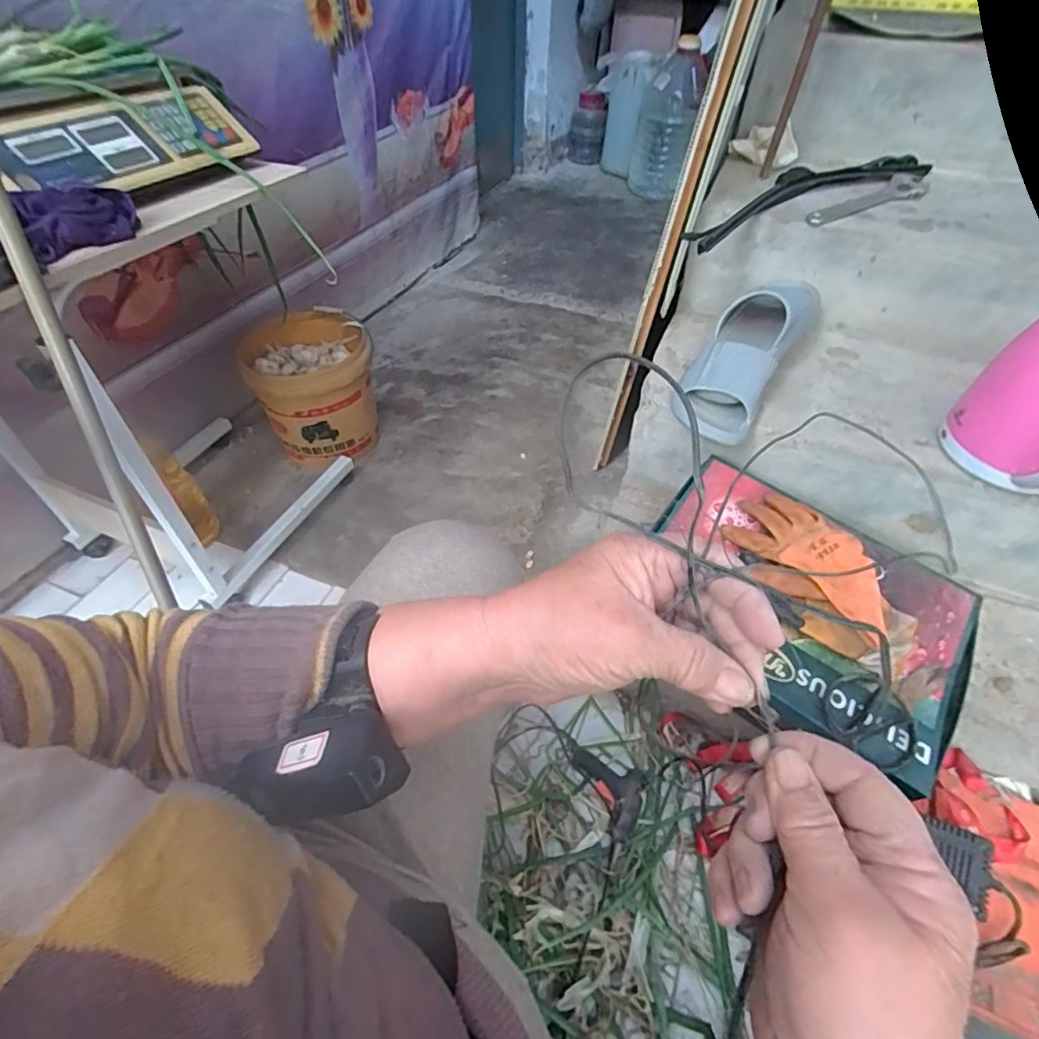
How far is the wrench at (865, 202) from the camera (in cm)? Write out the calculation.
Edge pixels: (806, 216), (923, 183)
Actual span parallel to the image plane ≈ 17.6 cm
Span in pixels = √((923 - 806)² + (216 - 183)²) = 122 px
Focal length ≈ 550 px
Distance from the camera = focal length · actual span / span in pixels = 550 · 17.6 / 122 = 79.3 cm
